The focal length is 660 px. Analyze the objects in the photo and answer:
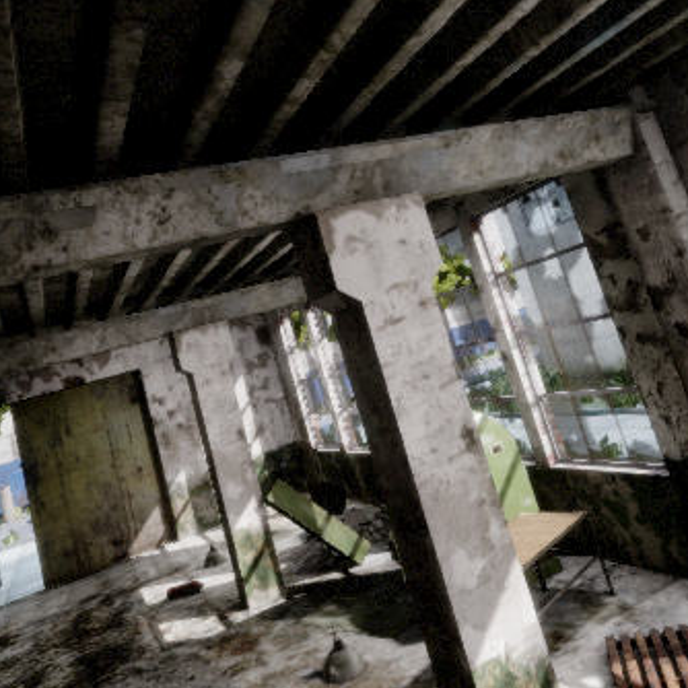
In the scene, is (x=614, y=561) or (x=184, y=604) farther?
(x=184, y=604)

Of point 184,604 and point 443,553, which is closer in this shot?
point 443,553

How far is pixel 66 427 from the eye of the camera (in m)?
15.1

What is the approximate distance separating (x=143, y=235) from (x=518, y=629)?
3.32 meters

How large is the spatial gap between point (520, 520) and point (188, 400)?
10.1 meters

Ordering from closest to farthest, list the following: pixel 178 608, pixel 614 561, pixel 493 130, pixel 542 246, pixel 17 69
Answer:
pixel 17 69
pixel 493 130
pixel 614 561
pixel 178 608
pixel 542 246

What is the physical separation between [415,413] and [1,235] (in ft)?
8.80

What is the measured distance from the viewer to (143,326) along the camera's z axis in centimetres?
963

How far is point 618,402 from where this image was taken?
16.0m

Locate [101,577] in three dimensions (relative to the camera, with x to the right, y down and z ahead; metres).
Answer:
(-4.92, 4.58, 14.24)

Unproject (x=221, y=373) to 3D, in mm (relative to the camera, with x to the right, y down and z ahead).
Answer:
(-1830, 380, 9954)

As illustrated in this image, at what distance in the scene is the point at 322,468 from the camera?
51.3ft

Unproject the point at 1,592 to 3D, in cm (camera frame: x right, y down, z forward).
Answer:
(-794, 556, 1623)

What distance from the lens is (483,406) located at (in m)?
21.3

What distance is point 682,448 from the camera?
6546 millimetres

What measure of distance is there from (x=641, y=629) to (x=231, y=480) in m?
5.48

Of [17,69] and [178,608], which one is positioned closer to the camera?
[17,69]

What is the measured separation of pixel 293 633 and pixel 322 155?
6.33 metres

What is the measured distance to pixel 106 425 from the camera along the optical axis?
15.4 m

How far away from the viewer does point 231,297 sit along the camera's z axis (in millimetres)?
10136

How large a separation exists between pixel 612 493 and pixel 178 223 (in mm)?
5768

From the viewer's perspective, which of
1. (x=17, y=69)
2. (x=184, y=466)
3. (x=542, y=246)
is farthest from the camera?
(x=542, y=246)

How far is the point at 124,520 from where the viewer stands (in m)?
15.4
